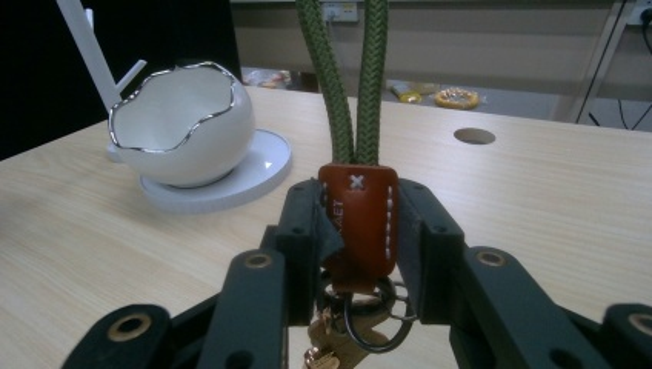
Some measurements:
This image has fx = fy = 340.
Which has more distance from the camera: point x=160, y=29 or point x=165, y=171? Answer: point x=160, y=29
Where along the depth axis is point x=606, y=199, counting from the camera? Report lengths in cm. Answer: 29.2
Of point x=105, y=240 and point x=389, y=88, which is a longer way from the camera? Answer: point x=389, y=88
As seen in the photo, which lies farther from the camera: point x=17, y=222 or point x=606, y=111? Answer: point x=606, y=111
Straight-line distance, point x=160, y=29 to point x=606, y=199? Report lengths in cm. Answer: 129.9
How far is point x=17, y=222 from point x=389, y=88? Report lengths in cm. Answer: 228.3
